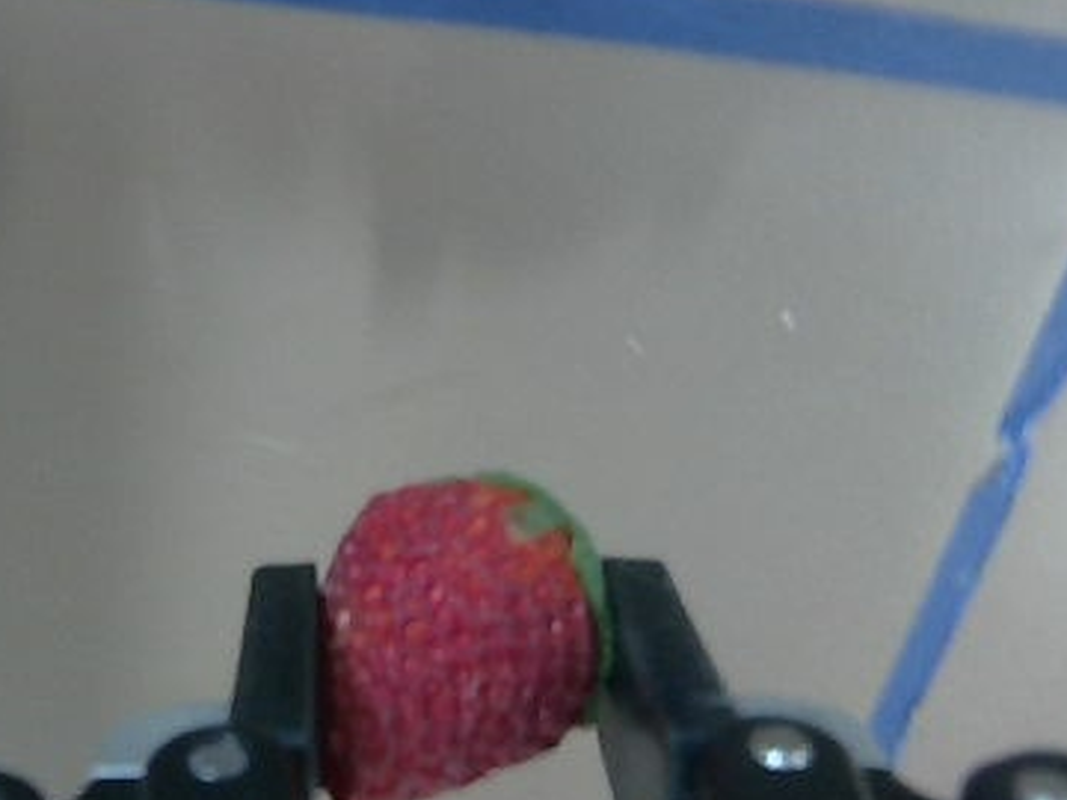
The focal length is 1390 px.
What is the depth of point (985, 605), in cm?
22.7
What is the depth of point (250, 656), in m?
0.13
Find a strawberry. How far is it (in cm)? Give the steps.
Location: (466, 614)
Endpoints: (465, 481), (465, 783)
Apparent size = 783 - 481 = 302 px
True size ≈ 3.0 cm
Depth = focal length × true size / apparent size = 1390 × 3.0 / 302 = 13.8 cm
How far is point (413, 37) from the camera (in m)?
0.17
